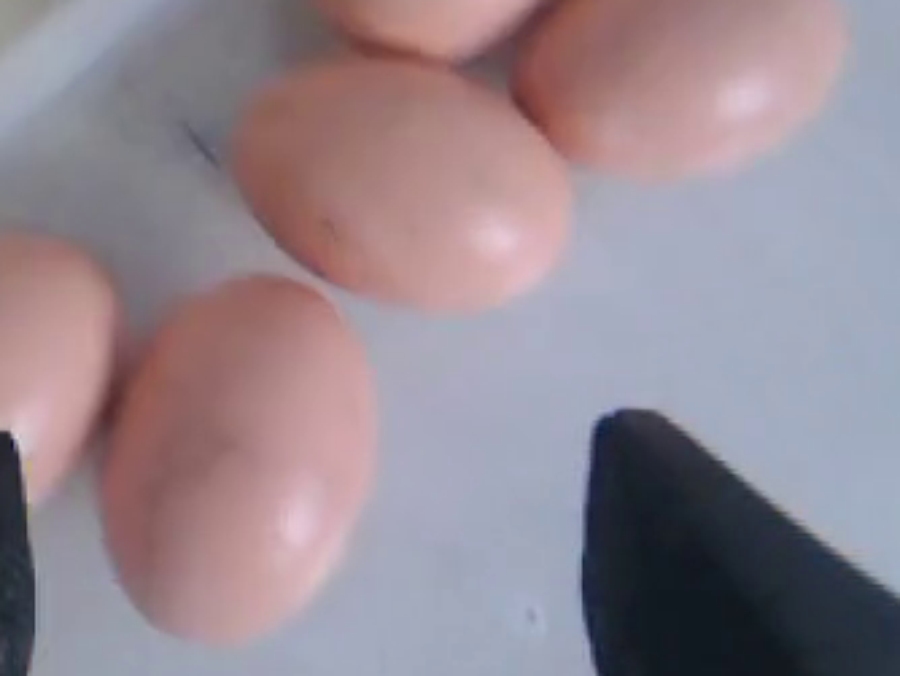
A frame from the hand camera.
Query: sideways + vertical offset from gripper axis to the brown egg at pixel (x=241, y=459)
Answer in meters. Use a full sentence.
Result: The alignment correction needed for the brown egg at pixel (x=241, y=459) in the gripper's own frame is 0.008 meters left and 0.038 meters down.
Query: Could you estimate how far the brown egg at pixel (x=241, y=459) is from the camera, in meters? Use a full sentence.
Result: The brown egg at pixel (x=241, y=459) lies at roughly 0.197 meters from the camera.
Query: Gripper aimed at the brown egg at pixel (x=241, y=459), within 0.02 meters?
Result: nope
